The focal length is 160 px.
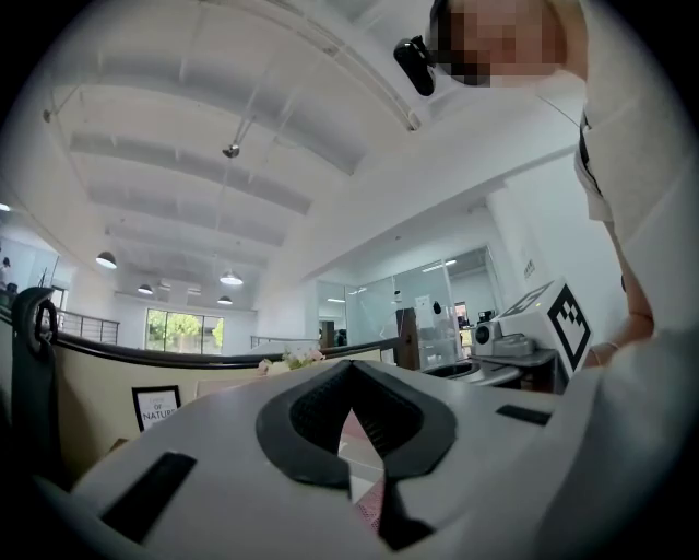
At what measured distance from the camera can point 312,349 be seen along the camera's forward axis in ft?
1.707
